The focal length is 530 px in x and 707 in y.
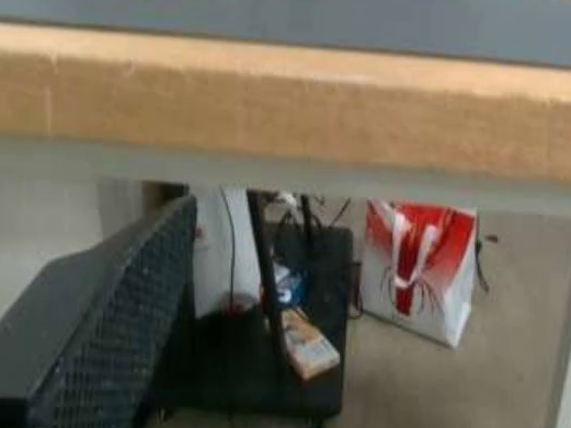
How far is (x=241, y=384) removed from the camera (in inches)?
45.13

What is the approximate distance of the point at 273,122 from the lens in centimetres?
16.3

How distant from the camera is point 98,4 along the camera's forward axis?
0.245m

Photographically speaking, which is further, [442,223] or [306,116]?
[442,223]

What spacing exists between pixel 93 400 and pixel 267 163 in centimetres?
10.5

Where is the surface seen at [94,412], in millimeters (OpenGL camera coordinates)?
(-27, -21, -83)

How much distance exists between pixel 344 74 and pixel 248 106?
0.030 m

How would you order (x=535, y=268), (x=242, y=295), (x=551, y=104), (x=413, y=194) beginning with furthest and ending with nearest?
1. (x=535, y=268)
2. (x=242, y=295)
3. (x=413, y=194)
4. (x=551, y=104)

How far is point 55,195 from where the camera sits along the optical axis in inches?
38.41

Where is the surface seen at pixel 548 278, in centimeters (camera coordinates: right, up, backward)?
(86.0, -16.1, -164.2)

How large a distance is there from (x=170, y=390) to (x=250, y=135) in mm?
1039

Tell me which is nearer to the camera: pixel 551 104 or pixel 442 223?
pixel 551 104

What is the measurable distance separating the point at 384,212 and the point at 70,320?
1.326 metres

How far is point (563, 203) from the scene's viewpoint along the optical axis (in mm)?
166

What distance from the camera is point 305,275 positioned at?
1.454 metres

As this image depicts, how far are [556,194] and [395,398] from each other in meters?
1.118

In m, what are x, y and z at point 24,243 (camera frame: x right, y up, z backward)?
(-0.442, -0.037, -1.002)

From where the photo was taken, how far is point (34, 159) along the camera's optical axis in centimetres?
19.4

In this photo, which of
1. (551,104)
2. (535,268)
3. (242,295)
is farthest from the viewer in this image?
(535,268)

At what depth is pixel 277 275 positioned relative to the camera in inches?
57.28

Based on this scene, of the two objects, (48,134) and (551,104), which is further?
(48,134)

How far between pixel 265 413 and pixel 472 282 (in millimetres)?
811

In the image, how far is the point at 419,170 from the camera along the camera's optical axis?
0.163 metres
